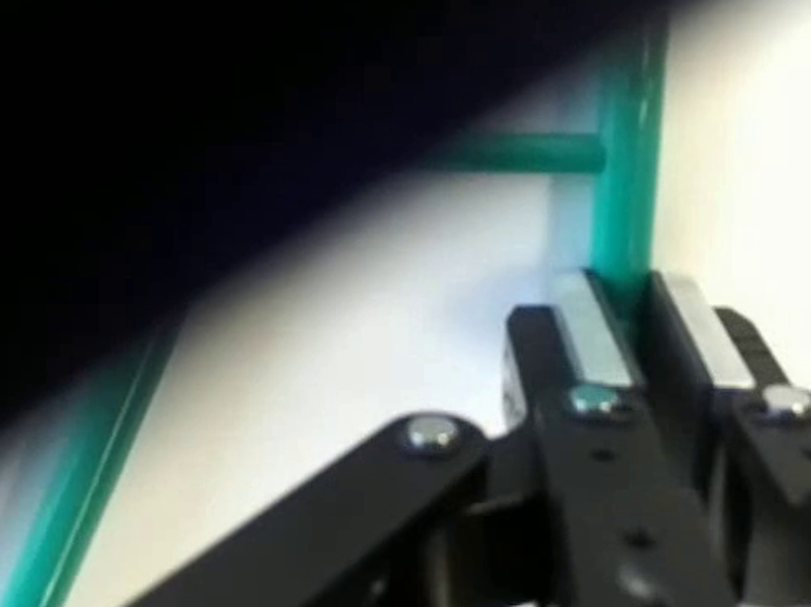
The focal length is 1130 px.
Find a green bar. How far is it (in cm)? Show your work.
Location: (494, 151)
Edge pixels: (437, 154), (604, 154)
Apparent size = 604 - 437 = 167 px
True size ≈ 2.3 cm
Distance from the camera = focal length × true size / apparent size = 1130 × 2.3 / 167 = 15.6 cm
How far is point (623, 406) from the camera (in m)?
0.121
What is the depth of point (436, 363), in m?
0.168
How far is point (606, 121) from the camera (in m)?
0.159
